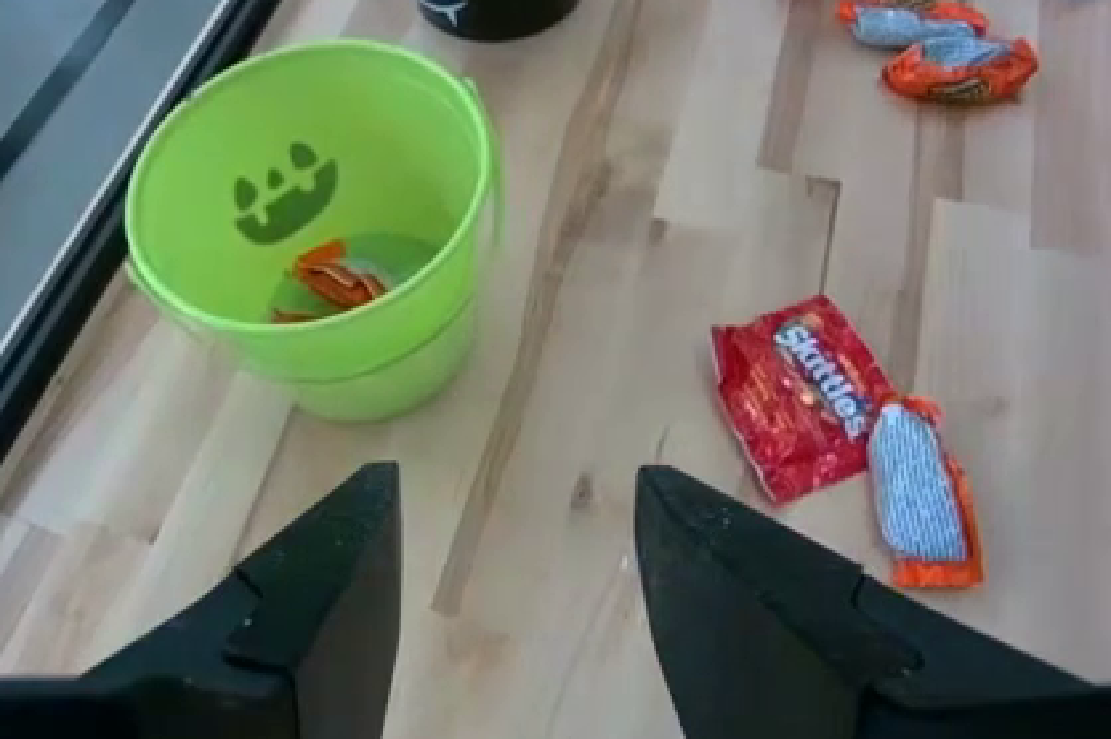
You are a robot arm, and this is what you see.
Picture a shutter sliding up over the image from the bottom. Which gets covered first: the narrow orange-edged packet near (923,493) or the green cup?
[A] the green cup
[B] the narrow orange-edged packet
[B] the narrow orange-edged packet

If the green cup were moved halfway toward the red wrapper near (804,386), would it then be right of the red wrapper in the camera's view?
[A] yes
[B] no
[B] no

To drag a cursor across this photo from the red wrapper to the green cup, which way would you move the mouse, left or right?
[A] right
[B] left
[B] left

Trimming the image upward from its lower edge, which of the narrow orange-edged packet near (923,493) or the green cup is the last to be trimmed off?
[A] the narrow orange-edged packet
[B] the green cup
[B] the green cup

